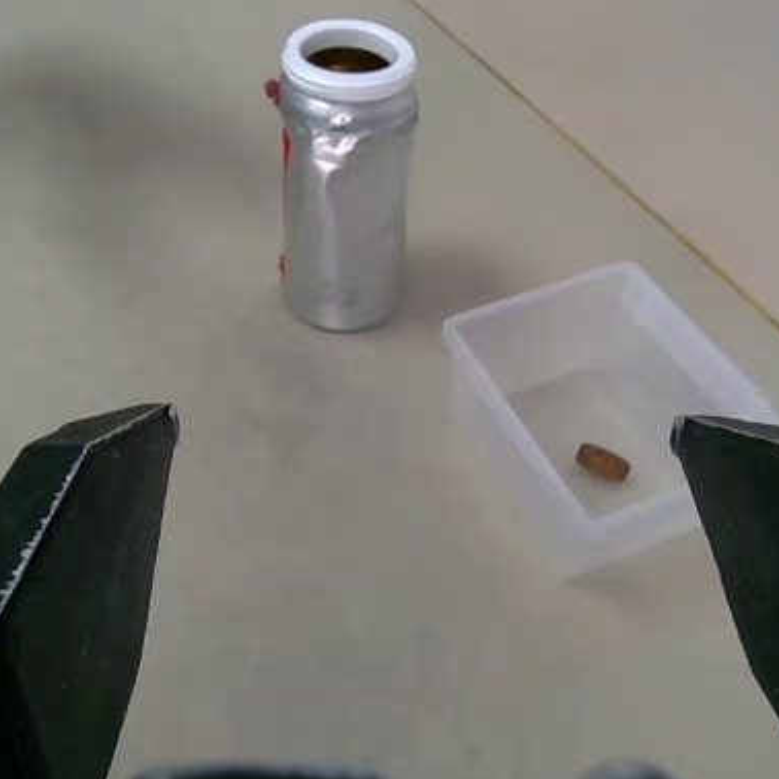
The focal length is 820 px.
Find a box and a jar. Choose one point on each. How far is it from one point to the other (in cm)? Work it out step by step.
Box: at (538, 349), depth ≈ 29.5 cm
Jar: at (345, 174), depth ≈ 27.8 cm
Offset in the image plane ≈ 9.2 cm
Depth offset = 29.5 - 27.8 = 1.7 cm
Total distance = sqrt(offset in the image plane^2 + depth offset^2) = sqrt(9.2^2 + 1.7^2) = 9.4 cm
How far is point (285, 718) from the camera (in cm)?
21.4
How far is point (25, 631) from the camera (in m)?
0.061
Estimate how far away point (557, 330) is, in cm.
29.5
